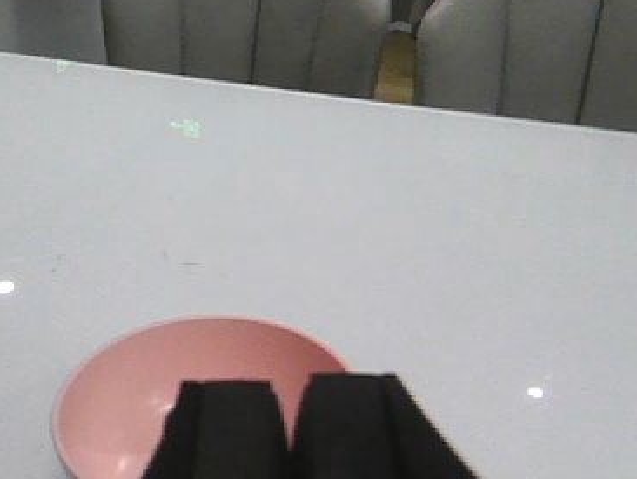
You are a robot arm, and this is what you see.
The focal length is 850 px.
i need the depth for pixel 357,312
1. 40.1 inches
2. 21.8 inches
2. 21.8 inches
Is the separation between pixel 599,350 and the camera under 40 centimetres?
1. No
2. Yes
1. No
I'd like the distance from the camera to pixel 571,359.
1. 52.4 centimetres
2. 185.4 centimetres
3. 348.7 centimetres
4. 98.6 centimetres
1. 52.4 centimetres
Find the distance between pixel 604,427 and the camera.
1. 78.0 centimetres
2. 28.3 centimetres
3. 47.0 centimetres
3. 47.0 centimetres
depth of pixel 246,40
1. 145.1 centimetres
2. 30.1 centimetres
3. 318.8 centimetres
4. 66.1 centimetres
1. 145.1 centimetres
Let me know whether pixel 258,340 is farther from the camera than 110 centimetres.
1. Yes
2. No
2. No
